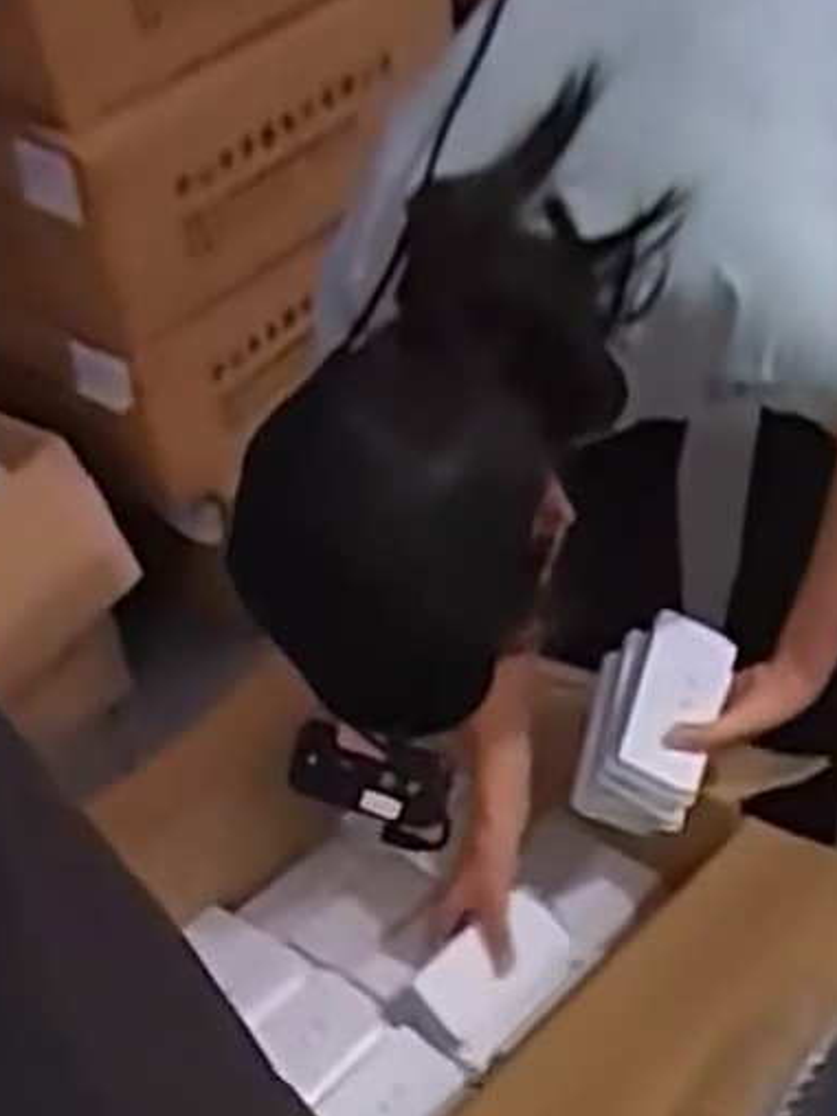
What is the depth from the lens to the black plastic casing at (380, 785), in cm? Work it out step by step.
Edge pixels: (288, 765), (452, 819)
Real size across the line of sight ~ 11.0 cm
Apparent size = sqrt((452 - 288)**2 + (819 - 765)**2) = 173 px
Focal length ~ 1560 px
Distance = focal length * real size / apparent size = 1560 * 11.0 / 173 = 99.2 cm
